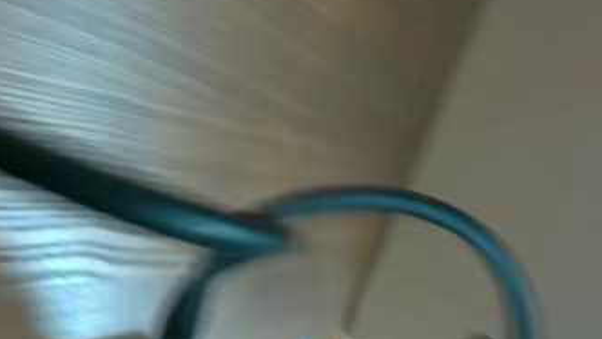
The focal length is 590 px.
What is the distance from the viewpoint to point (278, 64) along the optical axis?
53.1cm

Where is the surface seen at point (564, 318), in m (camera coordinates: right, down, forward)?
(0.320, 0.183, 0.759)

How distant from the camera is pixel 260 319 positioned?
2.241ft

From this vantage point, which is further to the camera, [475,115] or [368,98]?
[475,115]

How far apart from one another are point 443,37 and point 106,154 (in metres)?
0.513

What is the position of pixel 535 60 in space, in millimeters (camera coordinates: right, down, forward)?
(295, -138, 795)

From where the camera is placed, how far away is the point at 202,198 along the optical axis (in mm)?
515

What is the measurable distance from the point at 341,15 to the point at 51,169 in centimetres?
32.8

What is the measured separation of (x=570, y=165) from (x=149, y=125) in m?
0.553

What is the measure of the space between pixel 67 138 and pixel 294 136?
264 mm

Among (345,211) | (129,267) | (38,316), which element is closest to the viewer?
(38,316)

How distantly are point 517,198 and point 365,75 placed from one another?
0.284m

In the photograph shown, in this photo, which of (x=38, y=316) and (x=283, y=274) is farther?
(x=283, y=274)

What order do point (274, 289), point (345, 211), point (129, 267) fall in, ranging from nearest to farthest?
point (129, 267) → point (274, 289) → point (345, 211)

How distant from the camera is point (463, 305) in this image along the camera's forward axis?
82.4cm

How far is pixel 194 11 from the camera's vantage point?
430 mm

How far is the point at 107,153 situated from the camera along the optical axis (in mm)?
410

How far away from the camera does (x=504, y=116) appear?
2.657 ft

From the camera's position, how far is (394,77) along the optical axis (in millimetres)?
718

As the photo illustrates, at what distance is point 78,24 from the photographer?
1.164ft

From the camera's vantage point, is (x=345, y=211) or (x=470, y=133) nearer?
(x=345, y=211)

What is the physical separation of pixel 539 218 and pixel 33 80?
644mm

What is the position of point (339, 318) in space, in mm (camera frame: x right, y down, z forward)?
(54, 218, 869)
